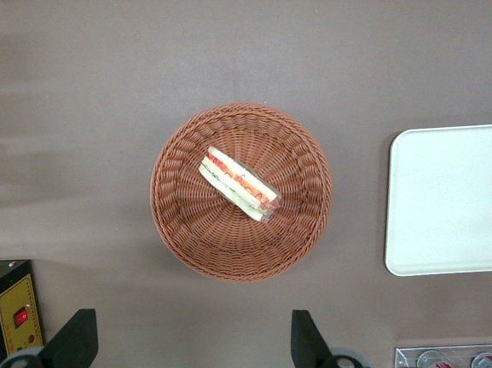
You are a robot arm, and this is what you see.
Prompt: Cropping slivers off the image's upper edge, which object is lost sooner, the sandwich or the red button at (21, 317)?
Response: the sandwich

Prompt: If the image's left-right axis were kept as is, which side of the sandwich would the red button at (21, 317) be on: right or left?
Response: left

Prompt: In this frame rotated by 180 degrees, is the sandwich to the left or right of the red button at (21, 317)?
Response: left

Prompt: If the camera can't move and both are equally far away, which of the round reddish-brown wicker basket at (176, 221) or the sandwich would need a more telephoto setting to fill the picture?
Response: the sandwich

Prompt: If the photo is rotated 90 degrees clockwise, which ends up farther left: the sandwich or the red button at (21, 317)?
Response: the red button

